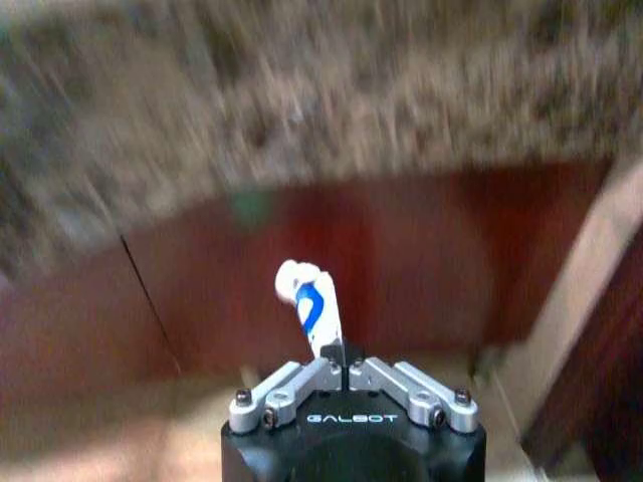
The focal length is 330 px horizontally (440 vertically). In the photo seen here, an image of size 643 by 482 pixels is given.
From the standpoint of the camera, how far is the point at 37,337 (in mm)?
565

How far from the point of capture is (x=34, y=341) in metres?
0.572
